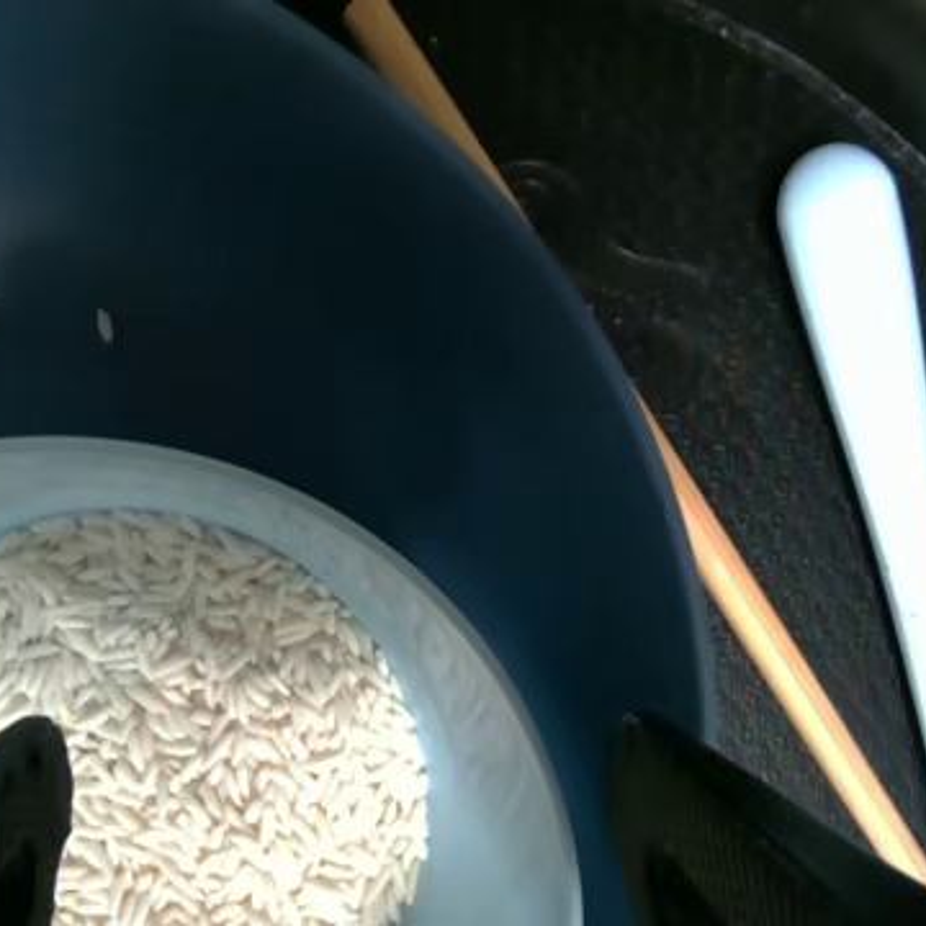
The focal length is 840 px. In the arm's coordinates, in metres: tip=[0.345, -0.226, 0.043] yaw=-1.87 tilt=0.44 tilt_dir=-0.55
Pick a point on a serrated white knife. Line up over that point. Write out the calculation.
Serrated white knife: pixel (839, 204)
Where the gripper would land: (307, 676)
Error right in the image ~ 0.094 m
Error up in the image ~ 0.078 m
Image right, in the arm's axes = (cos(yaw), sin(yaw)) = (cos(-1.87), sin(-1.87)) = (-0.295, -0.956)
Image up, in the arm's axes = (-sin(yaw), cos(yaw)) = (0.956, -0.295)
Move = error right * image right + error up * image up = 0.094 * (-0.295, -0.956) + 0.078 * (0.956, -0.295) = (0.047, -0.113) m
Goal = tip + move = (0.345, -0.226) + (0.047, -0.113) = (0.392, -0.339) m
Length of the move = sqrt(0.047**2 + (-0.113)**2) = 0.122 m
Lined up before moving (within 0.02 m)? 0.122 >= 0.02, so no
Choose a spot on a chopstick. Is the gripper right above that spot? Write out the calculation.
Chopstick: pixel (731, 595)
Where the gripper would land: (307, 676)
Error right in the image ~ 0.077 m
Error up in the image ~ 0.009 m
Image right, in the arm's axes = (cos(yaw), sin(yaw)) = (cos(-1.87), sin(-1.87)) = (-0.295, -0.956)
Image up, in the arm's axes = (-sin(yaw), cos(yaw)) = (0.956, -0.295)
Move = error right * image right + error up * image up = 0.077 * (-0.295, -0.956) + 0.009 * (0.956, -0.295) = (-0.014, -0.076) m
Goal = tip + move = (0.345, -0.226) + (-0.014, -0.076) = (0.331, -0.302) m
Length of the move = sqrt((-0.014)**2 + (-0.076)**2) = 0.077 m
Lined up (within 0.02 m)? 0.077 >= 0.02, so no
